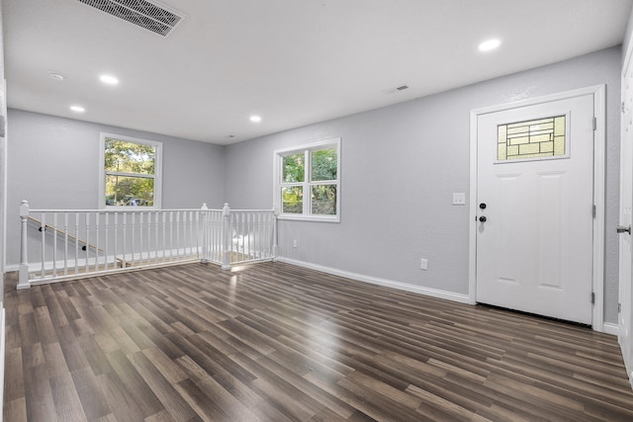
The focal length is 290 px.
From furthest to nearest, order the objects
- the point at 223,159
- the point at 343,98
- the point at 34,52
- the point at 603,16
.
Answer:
1. the point at 223,159
2. the point at 343,98
3. the point at 34,52
4. the point at 603,16

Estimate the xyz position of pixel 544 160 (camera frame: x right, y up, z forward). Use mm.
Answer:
(2103, 465, 2693)

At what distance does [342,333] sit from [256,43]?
2481mm

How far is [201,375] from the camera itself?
1.71m

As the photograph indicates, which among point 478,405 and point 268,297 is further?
point 268,297

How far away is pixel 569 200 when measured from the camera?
2.57m

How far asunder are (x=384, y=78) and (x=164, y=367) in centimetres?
312

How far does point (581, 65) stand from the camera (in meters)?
2.54

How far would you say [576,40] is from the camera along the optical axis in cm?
230

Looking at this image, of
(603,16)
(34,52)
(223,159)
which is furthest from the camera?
(223,159)

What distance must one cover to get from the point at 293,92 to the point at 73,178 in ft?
13.1

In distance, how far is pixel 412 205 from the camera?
3559mm

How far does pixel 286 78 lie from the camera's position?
3.13 m

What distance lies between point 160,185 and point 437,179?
5037mm

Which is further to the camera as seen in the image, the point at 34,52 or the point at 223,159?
the point at 223,159

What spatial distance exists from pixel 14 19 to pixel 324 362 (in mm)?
3268

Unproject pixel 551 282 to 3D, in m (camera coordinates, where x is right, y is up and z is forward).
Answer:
(2.14, -0.65, 2.66)

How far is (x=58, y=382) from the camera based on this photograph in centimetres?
161

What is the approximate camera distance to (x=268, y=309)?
9.27 feet

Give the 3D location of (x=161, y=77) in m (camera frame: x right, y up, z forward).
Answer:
(-1.65, 1.42, 3.11)

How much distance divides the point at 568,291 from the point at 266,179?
4.64 metres

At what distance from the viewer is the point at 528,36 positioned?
226 centimetres
